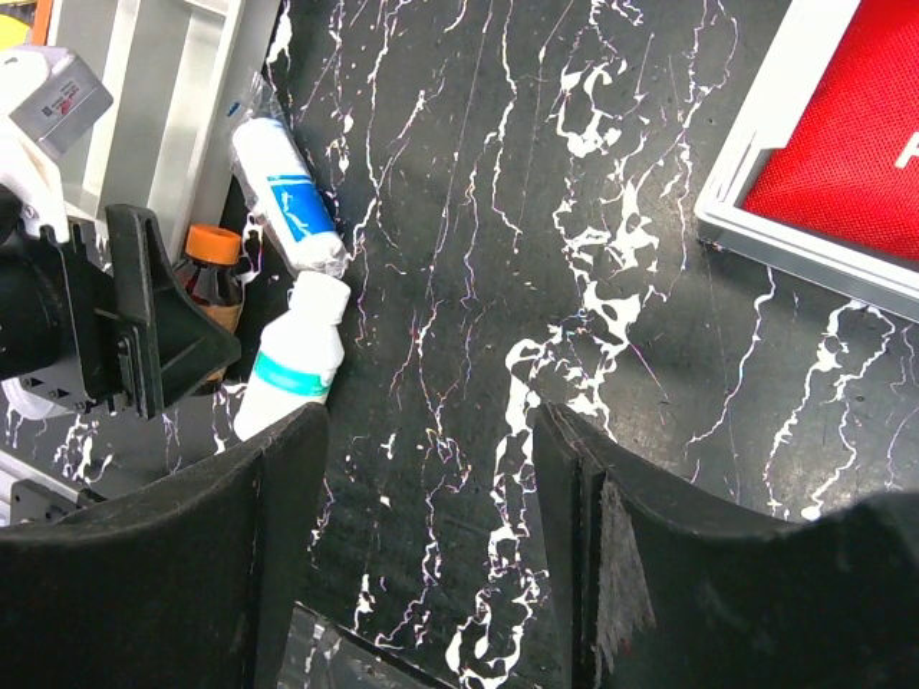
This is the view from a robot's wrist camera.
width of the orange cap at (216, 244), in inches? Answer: 1.1 in
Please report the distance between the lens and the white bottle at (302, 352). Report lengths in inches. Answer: 11.7 in
